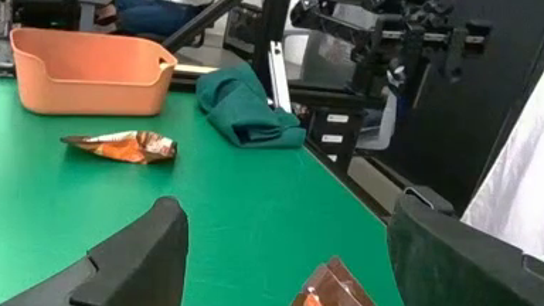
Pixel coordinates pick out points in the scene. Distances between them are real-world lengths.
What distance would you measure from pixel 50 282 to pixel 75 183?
0.402 m

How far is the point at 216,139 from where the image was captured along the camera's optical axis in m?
0.599

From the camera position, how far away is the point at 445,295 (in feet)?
0.271

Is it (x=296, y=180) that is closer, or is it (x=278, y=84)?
(x=296, y=180)

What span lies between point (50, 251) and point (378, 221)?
32.0cm

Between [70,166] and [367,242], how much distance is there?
0.308m

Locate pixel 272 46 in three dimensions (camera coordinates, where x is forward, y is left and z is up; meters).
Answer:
(0.839, 0.000, 0.196)

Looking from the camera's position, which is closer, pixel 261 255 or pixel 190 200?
pixel 261 255

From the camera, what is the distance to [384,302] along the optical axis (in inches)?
14.81

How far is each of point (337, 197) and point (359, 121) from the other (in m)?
0.508

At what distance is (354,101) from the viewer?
0.974m

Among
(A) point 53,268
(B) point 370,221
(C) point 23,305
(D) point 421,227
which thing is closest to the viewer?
(C) point 23,305

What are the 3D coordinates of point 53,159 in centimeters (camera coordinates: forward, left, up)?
(46.6, 22.9, -0.7)

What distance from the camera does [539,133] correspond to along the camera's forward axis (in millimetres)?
804

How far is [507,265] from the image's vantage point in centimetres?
7.3

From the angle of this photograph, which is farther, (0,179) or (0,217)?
(0,179)

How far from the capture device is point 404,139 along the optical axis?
7.255 ft

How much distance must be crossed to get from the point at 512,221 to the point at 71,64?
2.561ft

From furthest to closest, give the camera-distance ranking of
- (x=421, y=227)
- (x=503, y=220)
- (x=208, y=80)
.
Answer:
1. (x=503, y=220)
2. (x=208, y=80)
3. (x=421, y=227)

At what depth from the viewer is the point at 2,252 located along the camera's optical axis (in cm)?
32.8

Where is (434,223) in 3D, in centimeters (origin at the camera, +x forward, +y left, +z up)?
(9.0, -3.1, -1.3)

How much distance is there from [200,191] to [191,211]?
40mm

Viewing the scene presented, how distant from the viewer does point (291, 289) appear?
0.365 meters
